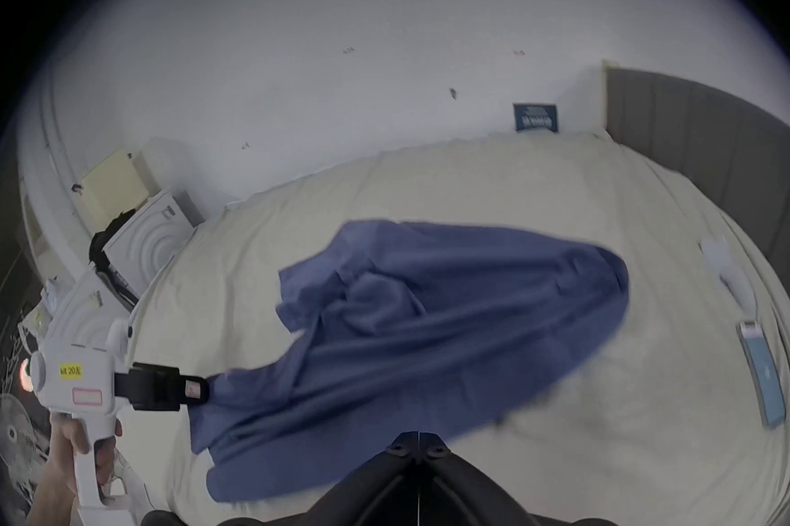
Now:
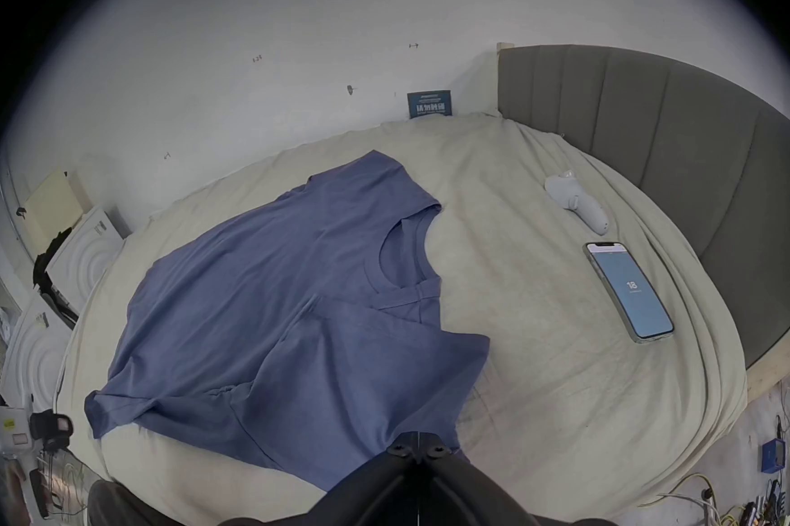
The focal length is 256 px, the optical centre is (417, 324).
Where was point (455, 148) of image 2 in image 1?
[599, 180]
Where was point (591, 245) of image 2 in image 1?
[742, 324]
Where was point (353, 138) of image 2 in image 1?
[467, 147]
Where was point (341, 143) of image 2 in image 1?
[455, 152]
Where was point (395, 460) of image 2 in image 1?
on the gripper
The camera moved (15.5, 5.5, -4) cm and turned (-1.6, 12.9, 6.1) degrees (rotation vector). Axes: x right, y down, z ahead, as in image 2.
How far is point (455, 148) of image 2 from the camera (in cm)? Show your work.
Match in image 1: (599, 180)
Lens distortion: too large to triangulate
Estimated depth ≈ 47.1 cm
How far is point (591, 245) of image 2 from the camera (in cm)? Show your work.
Match in image 1: (742, 324)
Lens distortion: too large to triangulate
Estimated depth ≈ 26.9 cm
